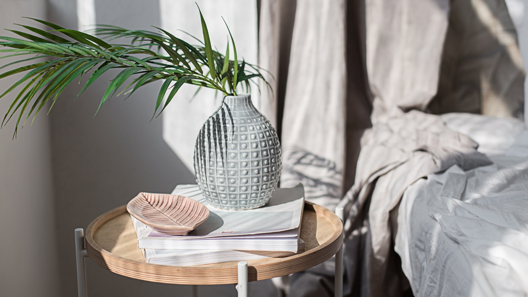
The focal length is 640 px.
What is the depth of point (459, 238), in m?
1.092
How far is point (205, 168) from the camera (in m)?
1.132
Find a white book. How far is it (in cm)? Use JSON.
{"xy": [203, 253], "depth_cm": 101.4}
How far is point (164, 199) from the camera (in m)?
1.150
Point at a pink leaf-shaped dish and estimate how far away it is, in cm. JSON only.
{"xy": [168, 212], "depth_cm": 110.8}
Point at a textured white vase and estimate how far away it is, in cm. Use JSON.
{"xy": [237, 156], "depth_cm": 111.1}
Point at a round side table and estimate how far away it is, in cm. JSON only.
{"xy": [132, 263], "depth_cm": 100.8}
